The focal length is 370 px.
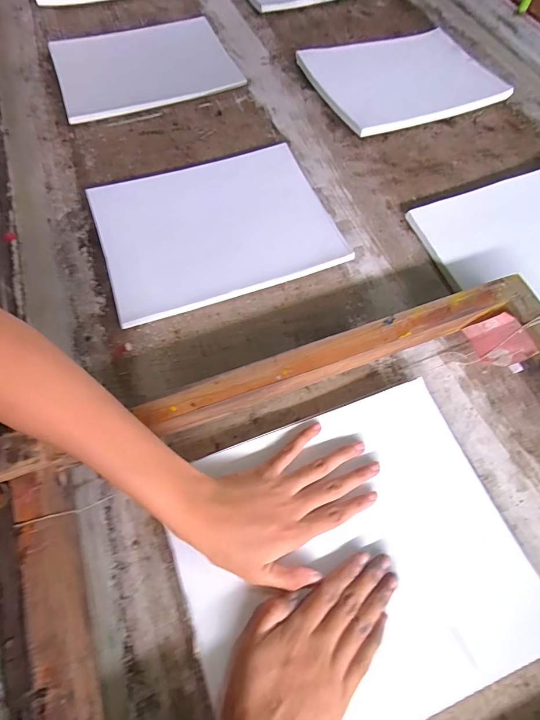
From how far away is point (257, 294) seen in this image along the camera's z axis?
0.426 meters

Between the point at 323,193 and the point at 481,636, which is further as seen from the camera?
the point at 323,193

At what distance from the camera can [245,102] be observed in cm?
58.1

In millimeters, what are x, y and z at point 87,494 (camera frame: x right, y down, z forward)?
(-167, 122, 333)

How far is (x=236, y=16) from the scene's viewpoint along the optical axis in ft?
2.228

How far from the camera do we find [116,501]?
1.083 ft

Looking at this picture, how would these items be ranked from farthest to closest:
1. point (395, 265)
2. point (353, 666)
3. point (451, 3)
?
point (451, 3)
point (395, 265)
point (353, 666)

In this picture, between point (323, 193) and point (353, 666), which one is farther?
point (323, 193)

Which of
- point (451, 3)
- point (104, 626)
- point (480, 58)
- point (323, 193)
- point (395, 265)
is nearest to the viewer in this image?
point (104, 626)

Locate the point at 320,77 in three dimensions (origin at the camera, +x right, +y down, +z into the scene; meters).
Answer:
(0.082, -0.456, 0.591)

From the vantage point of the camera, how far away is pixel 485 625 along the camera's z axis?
0.951 ft

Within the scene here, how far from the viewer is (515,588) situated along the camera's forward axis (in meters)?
0.299

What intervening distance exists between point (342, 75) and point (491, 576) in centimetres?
71.3

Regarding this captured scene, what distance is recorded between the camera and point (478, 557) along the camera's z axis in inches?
12.43

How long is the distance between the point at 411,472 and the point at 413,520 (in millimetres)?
42

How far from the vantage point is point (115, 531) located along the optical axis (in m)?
0.321

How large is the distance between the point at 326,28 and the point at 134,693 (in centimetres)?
99.5

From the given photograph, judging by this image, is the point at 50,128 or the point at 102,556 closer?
the point at 102,556

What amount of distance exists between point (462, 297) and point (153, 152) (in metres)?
0.462

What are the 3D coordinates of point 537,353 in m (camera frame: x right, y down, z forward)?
(0.260, -0.006, 0.354)

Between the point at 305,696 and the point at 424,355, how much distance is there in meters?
0.313

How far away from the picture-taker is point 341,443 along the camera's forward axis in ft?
1.129

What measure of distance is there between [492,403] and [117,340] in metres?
0.401
